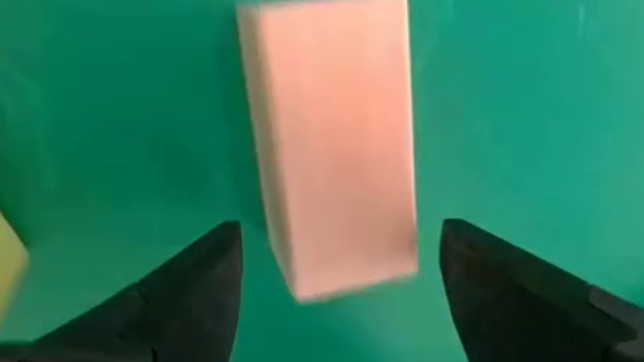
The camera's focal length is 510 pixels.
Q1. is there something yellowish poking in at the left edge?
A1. Yes, part of a yellowish object shows at the left edge.

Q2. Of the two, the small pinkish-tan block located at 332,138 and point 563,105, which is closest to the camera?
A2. The small pinkish-tan block located at 332,138

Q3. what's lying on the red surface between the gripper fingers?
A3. The surface is green, not red, and a pinkish block is lying on it.

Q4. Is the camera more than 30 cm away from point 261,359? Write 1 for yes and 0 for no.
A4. 0

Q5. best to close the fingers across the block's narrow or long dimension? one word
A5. Narrow

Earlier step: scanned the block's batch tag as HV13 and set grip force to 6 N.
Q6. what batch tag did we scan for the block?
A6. Batch tag HV13

